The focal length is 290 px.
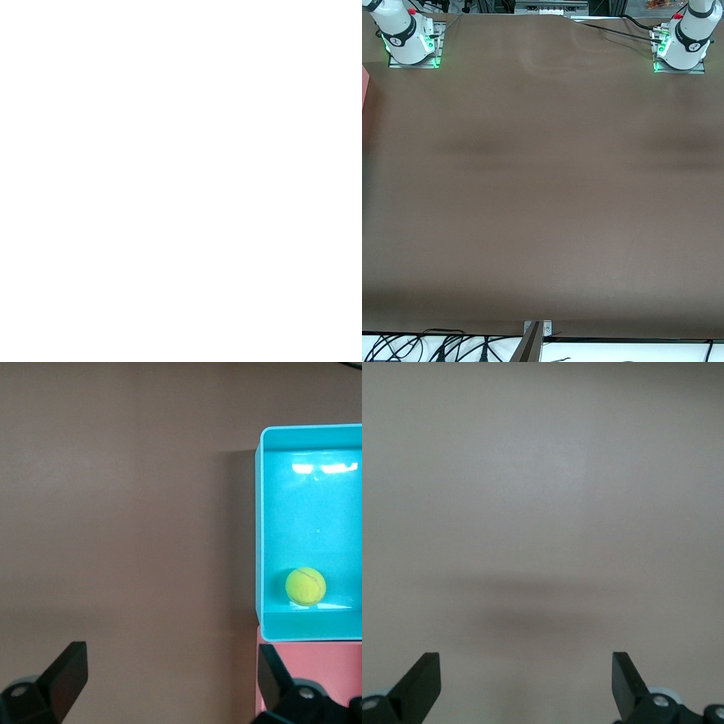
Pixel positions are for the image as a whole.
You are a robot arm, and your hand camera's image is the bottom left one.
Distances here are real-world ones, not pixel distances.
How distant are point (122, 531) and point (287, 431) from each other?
1.060 feet

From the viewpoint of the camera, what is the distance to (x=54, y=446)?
536 mm

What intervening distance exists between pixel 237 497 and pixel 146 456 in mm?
179

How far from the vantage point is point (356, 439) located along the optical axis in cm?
45.8

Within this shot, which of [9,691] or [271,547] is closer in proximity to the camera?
[9,691]

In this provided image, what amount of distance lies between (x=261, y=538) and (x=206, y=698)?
347 mm

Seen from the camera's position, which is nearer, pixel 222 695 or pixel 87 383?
pixel 87 383

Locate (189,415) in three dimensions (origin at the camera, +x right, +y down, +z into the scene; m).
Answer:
(0.015, -0.224, 0.512)

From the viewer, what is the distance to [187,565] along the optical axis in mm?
541

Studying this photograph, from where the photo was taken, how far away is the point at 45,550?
21.98 inches

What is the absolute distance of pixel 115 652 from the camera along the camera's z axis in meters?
0.569

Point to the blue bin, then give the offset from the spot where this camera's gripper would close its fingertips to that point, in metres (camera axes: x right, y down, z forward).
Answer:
(343,627), offset (0.270, 0.078, 0.301)

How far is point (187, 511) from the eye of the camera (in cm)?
53.0

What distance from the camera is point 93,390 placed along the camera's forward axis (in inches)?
20.49

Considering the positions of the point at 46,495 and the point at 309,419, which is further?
the point at 46,495

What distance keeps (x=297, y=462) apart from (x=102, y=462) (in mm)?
350

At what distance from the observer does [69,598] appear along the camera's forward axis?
1.853ft

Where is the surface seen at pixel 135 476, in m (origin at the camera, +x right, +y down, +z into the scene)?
(-0.082, -0.120, 0.531)
